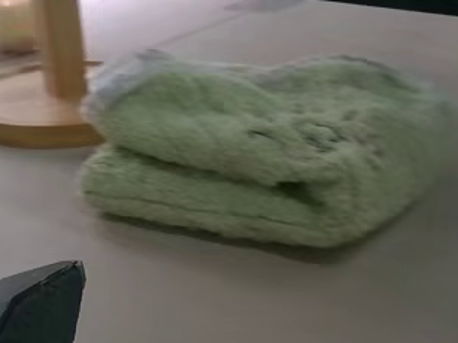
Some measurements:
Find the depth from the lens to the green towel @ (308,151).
Approx. 23.7 centimeters.
